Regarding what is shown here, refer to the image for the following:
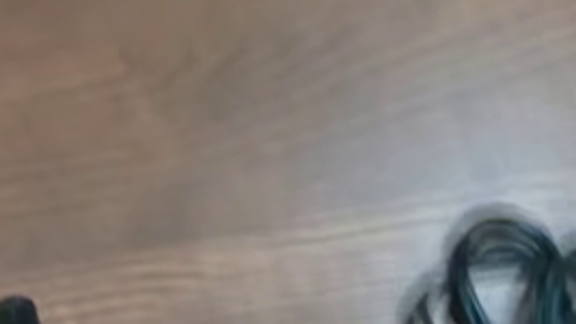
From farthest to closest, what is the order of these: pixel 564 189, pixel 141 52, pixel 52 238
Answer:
pixel 141 52 → pixel 52 238 → pixel 564 189

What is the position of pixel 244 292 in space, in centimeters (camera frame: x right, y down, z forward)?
(-2.0, 6.6, 37.3)

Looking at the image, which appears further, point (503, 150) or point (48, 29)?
point (48, 29)

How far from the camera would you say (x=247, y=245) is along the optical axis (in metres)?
0.379

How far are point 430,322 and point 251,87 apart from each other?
16.2cm

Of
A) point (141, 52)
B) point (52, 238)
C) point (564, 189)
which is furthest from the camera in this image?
point (141, 52)

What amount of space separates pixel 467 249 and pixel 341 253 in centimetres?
6.5

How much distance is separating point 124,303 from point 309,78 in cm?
15.3

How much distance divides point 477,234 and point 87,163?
214 mm

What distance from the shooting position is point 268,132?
1.300 ft

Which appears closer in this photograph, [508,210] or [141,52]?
[508,210]

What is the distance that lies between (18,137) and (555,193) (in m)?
0.296

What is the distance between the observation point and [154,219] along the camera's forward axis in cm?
39.0

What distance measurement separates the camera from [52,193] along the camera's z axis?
0.401 metres

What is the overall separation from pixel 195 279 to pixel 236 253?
2.4 cm

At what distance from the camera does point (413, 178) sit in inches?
14.92

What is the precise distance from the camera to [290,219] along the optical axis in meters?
0.381

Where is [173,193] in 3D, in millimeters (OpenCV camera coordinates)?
(-59, 16, 393)

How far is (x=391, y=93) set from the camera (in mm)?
395

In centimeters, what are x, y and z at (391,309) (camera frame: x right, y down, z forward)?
(5.3, 7.5, 36.1)

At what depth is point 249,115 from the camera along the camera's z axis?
0.401m

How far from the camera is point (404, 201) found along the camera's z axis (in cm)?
37.6
